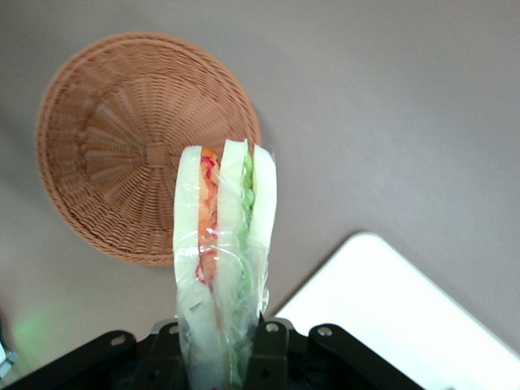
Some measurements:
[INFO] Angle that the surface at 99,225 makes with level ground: 60°
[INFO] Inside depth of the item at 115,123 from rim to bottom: 44 mm
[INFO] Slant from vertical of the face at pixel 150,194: 84°
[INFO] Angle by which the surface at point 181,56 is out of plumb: 30°
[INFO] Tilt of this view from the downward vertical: 11°
